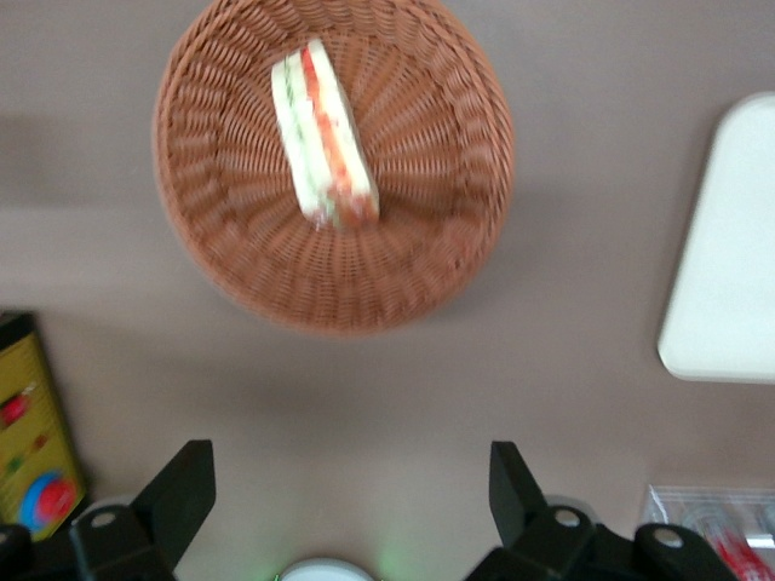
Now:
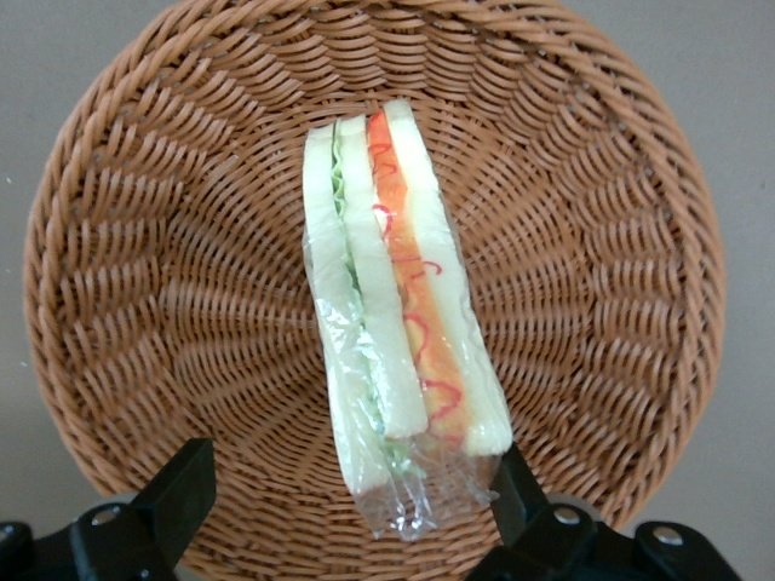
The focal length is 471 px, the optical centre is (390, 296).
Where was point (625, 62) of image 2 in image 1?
out of view
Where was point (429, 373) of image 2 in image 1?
[334, 157]
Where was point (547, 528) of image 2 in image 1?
on the gripper
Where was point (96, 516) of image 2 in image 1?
on the gripper
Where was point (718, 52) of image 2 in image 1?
out of view
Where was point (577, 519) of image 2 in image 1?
on the gripper
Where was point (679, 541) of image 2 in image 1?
on the gripper
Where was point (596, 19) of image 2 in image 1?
out of view
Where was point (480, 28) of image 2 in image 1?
out of view
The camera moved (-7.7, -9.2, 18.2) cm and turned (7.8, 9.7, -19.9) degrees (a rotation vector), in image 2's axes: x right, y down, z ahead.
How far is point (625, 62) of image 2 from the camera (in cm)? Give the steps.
Same point in image 1: out of view, so can't triangulate
Depth ≈ 17.0 cm
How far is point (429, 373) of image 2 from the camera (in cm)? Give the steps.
Same point in image 1: (334, 157)
Lens distortion: small
Without the rotation = (334, 157) rotated by (-7.8, -9.7, 19.9) degrees = (296, 196)
Shift in y = 196 − 373 = -177 px
Pixels from centre = 196 − 296 = -100 px
Depth = (focal length × move down − pixels from centre × move ahead) / shift = (471 × (-9.2) − (-100) × 18.2) / (-177) = (-4333.2 − (-1820)) / (-177) = -2513.2 / (-177) = 14.2 cm
